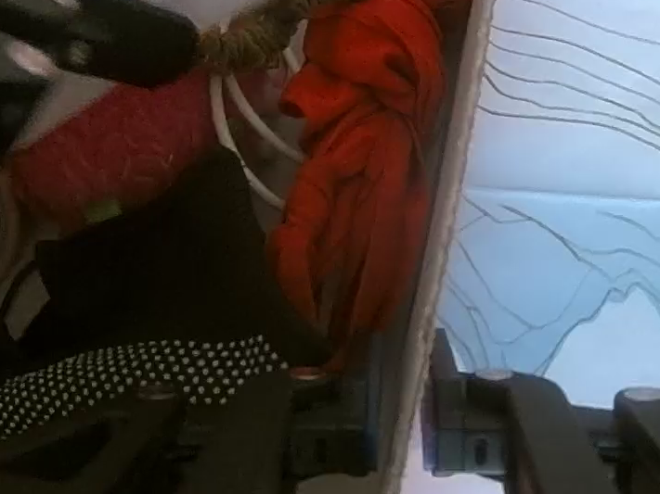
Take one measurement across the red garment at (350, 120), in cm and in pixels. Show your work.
Real size ≈ 4.1 cm
Edges: (283, 108), (431, 136)
Apparent size = √((431 − 283)² + (136 − 108)²) = 151 px
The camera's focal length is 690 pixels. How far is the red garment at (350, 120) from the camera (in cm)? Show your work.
Distance = focal length × real size ÷ apparent size = 690 × 4.1 ÷ 151 = 18.7 cm
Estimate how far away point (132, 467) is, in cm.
6.6
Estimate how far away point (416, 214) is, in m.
0.180
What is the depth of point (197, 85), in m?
0.182
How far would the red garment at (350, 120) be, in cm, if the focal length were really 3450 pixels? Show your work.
Distance = focal length × real size ÷ apparent size = 3450 × 4.1 ÷ 151 = 93.7 cm
